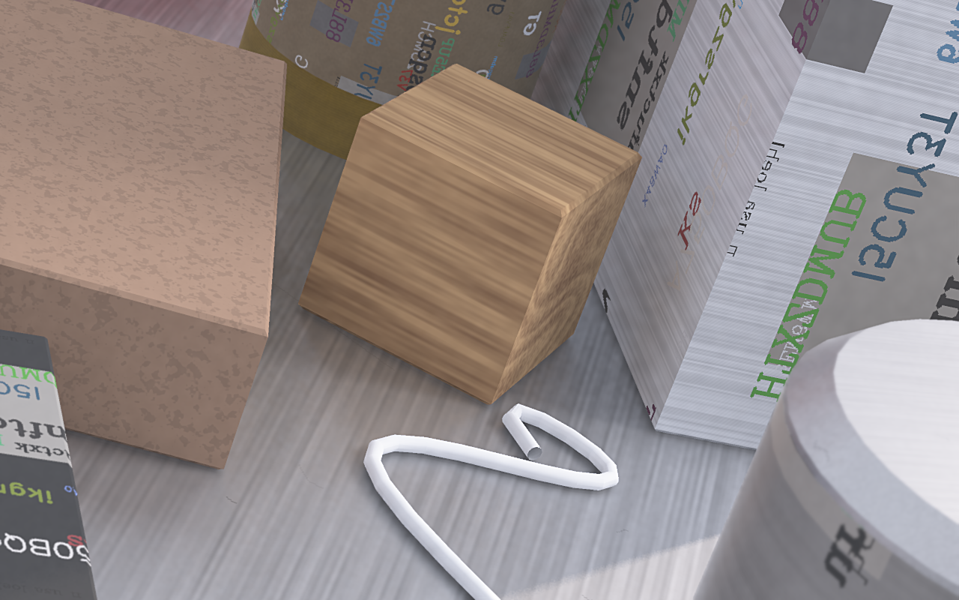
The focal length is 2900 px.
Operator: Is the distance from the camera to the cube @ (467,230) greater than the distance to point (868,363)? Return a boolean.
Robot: True
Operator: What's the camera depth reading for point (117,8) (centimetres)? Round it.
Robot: 66 cm.
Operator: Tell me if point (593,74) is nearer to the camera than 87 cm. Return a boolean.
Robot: True
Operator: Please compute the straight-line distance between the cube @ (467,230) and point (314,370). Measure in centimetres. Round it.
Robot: 4 cm.
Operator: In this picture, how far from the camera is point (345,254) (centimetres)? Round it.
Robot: 55 cm.
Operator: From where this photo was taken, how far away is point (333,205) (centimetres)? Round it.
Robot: 55 cm.
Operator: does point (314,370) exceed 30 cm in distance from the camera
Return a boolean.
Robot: True
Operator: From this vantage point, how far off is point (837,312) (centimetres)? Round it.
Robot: 56 cm.
